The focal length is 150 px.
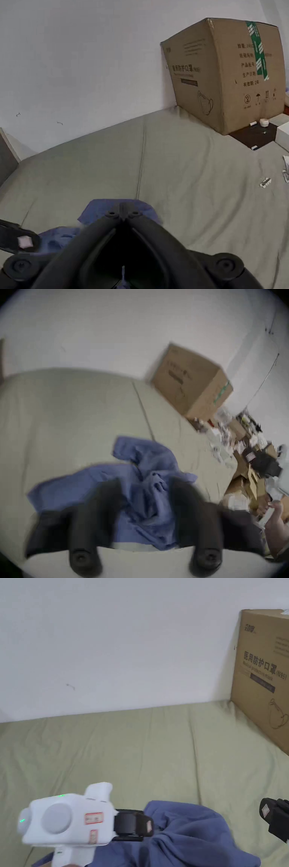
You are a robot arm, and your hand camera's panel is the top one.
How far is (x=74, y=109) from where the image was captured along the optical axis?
100.9 cm

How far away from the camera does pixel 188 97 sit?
890mm

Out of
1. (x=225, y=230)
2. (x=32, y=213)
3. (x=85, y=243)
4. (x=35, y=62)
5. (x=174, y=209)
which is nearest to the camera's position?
(x=85, y=243)

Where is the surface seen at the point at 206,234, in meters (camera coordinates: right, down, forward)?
(0.151, 0.206, 0.288)

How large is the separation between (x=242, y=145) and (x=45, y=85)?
4.099 feet

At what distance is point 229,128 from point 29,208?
3.168 ft

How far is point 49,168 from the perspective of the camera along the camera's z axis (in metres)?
0.751

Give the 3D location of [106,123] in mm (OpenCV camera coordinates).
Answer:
(-293, -159, 1109)

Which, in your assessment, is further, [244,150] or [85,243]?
[244,150]

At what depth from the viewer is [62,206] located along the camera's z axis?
0.467 meters

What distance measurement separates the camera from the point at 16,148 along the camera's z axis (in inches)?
40.07

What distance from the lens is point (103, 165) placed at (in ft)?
2.128

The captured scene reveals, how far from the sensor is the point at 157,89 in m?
1.070

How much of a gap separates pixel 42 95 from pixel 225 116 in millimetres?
1182

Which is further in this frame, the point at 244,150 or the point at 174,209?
the point at 244,150

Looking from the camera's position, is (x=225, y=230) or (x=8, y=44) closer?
(x=225, y=230)

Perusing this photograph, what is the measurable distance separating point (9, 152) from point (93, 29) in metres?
1.236

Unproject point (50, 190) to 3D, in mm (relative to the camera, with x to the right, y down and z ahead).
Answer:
(-420, 215, 564)

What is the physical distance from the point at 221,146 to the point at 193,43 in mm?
467

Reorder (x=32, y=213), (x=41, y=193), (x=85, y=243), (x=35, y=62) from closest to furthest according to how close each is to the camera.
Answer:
(x=85, y=243) → (x=32, y=213) → (x=41, y=193) → (x=35, y=62)

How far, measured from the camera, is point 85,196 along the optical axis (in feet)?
1.620

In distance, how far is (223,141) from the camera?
1.900ft

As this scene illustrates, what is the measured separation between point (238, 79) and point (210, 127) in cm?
27.9
